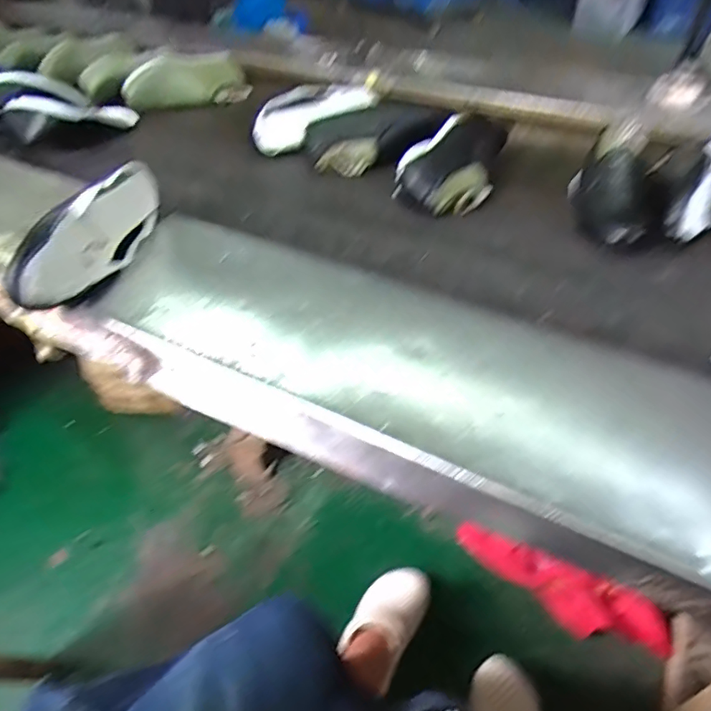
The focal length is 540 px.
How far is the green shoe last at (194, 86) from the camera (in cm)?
116.1
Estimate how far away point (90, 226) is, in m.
0.668
